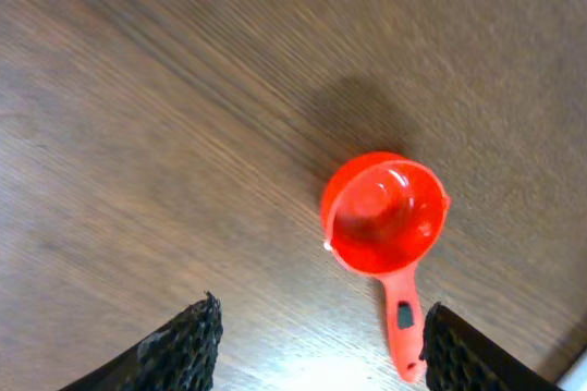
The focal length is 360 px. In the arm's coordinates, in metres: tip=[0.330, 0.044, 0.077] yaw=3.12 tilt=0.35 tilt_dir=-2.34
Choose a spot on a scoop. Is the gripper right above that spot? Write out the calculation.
Scoop: pixel (384, 203)
Where the gripper would land: (284, 227)
Gap right in the image ≈ 0.051 m
Gap up in the image ≈ 0.012 m
Image right, in the arm's axes = (cos(yaw), sin(yaw)) = (cos(3.12), sin(3.12)) = (-1.000, 0.022)
Image up, in the arm's axes = (-sin(yaw), cos(yaw)) = (-0.022, -1.000)
Move = gap right * image right + gap up * image up = 0.051 * (-1.000, 0.022) + 0.012 * (-0.022, -1.000) = (-0.051, -0.011) m
Goal = tip + move = (0.330, 0.044) + (-0.051, -0.011) = (0.279, 0.033) m
Length of the move = sqrt((-0.051)^2 + (-0.011)^2) = 0.052 m
Lined up (within 0.02 m)? 0.052 >= 0.02, so no
